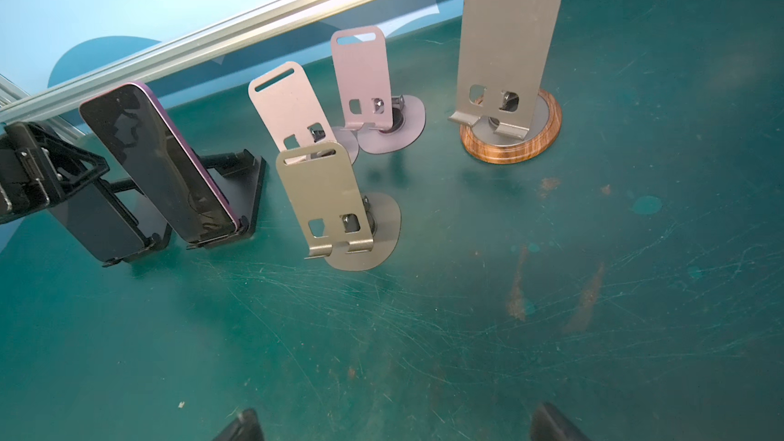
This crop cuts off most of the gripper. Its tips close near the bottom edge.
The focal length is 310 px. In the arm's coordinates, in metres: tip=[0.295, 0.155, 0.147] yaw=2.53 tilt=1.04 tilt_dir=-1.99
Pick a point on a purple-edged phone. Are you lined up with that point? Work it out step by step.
Purple-edged phone: pixel (126, 116)
Where the gripper would land if it went straight down: (449, 435)
Error right in the image ≈ -0.234 m
Error up in the image ≈ 0.224 m
Image right, in the arm's axes = (cos(yaw), sin(yaw)) = (cos(2.53), sin(2.53)) = (-0.819, 0.574)
Image up, in the arm's axes = (-sin(yaw), cos(yaw)) = (-0.574, -0.819)
Move = error right × image right + error up × image up = -0.234 × (-0.819, 0.574) + 0.224 × (-0.574, -0.819) = (0.063, -0.318) m
New position = tip + move = (0.295, 0.155) + (0.063, -0.318) = (0.358, -0.163) m
Distance to move = √(0.063² + (-0.318)²) = 0.324 m
Lined up (within 0.02 m)? 0.324 ≥ 0.02, so no
